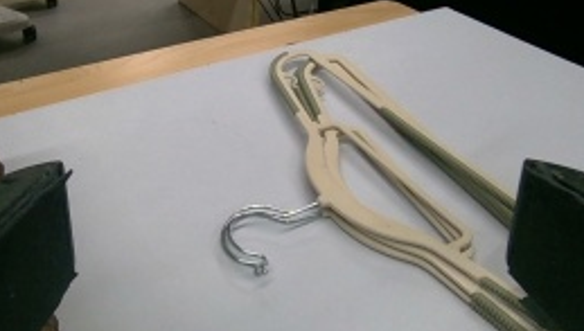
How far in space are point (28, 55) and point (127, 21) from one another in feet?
1.474

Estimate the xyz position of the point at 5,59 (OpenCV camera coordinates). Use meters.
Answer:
(-1.006, -0.373, 1.609)

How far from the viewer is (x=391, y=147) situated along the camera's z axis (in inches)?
17.20

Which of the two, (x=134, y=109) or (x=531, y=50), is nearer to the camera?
(x=134, y=109)

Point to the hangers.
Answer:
(391, 176)

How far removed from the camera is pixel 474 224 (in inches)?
14.70

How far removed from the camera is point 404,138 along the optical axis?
17.68 inches

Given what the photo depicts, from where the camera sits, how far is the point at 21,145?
377mm

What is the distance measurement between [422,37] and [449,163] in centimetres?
26.8

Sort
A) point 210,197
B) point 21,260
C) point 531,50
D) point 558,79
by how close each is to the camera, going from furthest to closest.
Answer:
point 531,50 → point 558,79 → point 210,197 → point 21,260

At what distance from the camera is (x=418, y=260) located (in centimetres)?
33.4

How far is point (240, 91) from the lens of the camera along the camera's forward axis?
1.580 ft

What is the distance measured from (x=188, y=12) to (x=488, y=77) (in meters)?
1.761

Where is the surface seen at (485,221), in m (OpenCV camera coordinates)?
(0.141, 0.041, 0.376)

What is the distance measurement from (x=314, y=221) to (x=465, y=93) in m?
0.263

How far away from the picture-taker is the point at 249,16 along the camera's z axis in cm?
181.3

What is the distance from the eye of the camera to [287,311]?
11.53 inches

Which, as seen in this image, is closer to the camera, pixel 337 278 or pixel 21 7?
pixel 337 278
